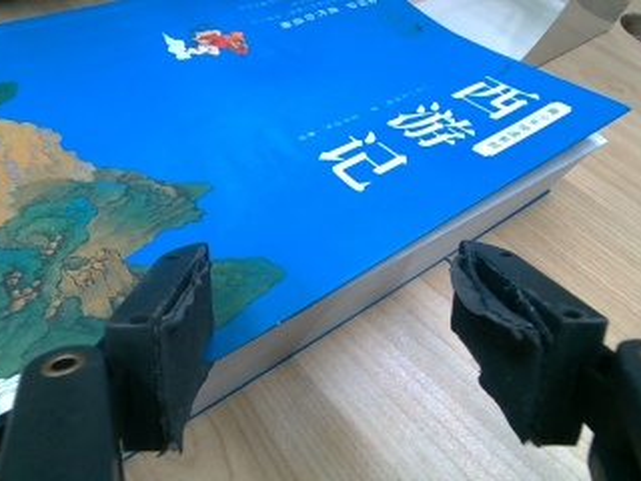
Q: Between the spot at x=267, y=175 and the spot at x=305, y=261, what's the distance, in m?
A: Approx. 0.035 meters
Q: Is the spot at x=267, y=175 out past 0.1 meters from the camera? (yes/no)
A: Yes
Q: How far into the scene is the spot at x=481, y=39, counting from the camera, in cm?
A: Approx. 26.9 centimeters
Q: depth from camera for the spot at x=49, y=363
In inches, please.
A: Approx. 2.5 inches
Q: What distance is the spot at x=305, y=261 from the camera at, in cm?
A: Approx. 12.2 centimeters
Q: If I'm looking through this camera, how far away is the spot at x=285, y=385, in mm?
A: Approx. 135 millimeters
